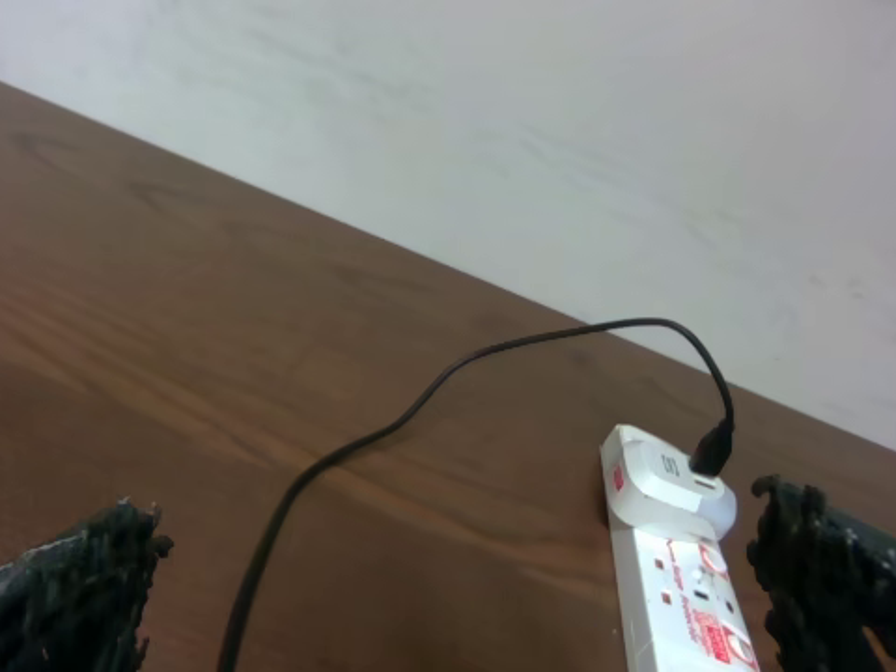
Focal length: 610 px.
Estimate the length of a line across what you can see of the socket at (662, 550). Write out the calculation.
True span ≈ 6.3 cm
Opposite edges: (613, 557), (719, 543)
Apparent span = √((719 - 613)² + (557 - 543)²) = 107 px
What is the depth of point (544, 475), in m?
0.387
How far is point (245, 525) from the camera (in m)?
0.282
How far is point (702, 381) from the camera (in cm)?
59.0
